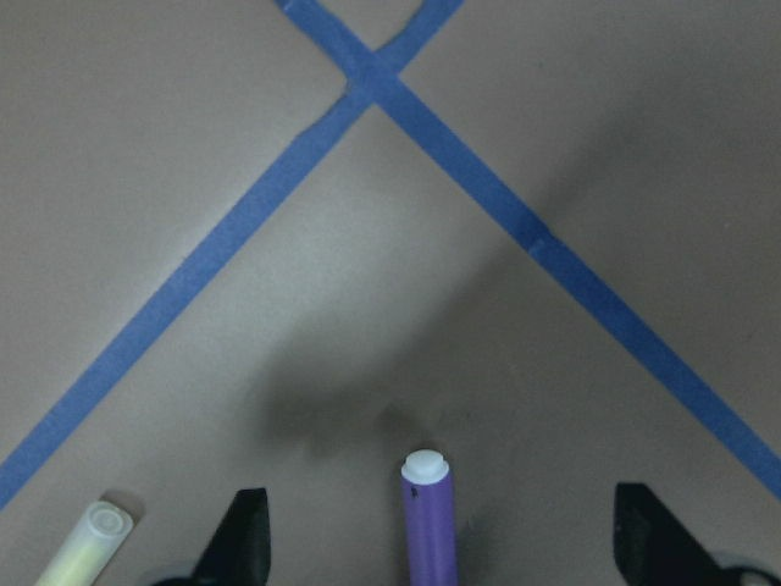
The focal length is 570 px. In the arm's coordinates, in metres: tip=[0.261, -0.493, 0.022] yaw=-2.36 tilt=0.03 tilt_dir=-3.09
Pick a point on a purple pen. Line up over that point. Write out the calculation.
Purple pen: pixel (428, 518)
Going straight down, the gripper lands at: (433, 474)
Offset right in the picture ≈ -0.001 m
Offset up in the picture ≈ -0.014 m
Picture right, in the arm's axes = (cos(yaw), sin(yaw)) = (cos(-2.36), sin(-2.36)) = (-0.710, -0.704)
Picture up, in the arm's axes = (-sin(yaw), cos(yaw)) = (0.704, -0.710)
Move = offset right * picture right + offset up * picture up = -0.001 * (-0.710, -0.704) + (-0.014) * (0.704, -0.710) = (-0.009, 0.011) m
Goal = tip + move = (0.261, -0.493) + (-0.009, 0.011) = (0.252, -0.482) m
Length of the move = sqrt((-0.009)^2 + 0.011^2) = 0.014 m
Lined up before moving (within 0.02 m)? 0.014 < 0.02, so yes
